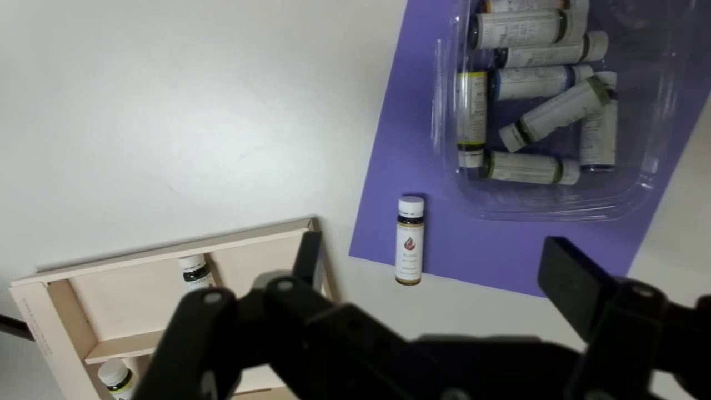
depth at the purple mat at pixel (397,156): 14 inches
point (566,22) range from camera: 11 inches
point-to-point distance point (187,128)–the purple mat at pixel (397,156): 7 inches
point (470,306) → point (345,255) length: 5 inches
farther item, point (199,26) vs point (345,255): point (345,255)
camera depth of point (470,306): 16 inches
